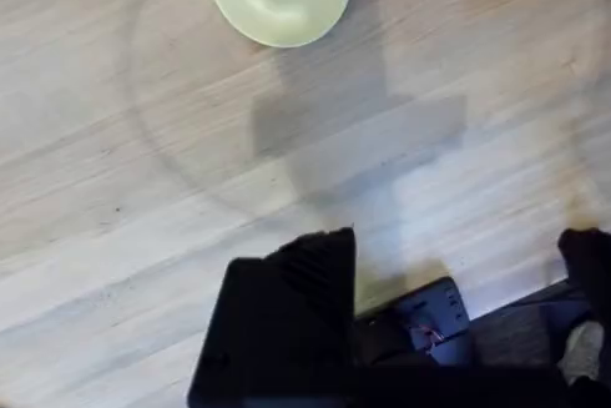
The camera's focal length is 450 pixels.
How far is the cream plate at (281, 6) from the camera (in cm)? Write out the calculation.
Actual size ≈ 10.0 cm
Edge pixels: (221, 13), (343, 13)
Size in the image = 343 - 221 = 122 px
Distance from the camera = focal length × actual size / size in the image = 450 × 10.0 / 122 = 36.9 cm
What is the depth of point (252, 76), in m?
0.395
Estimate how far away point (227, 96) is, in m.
0.398
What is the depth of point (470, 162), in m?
0.457
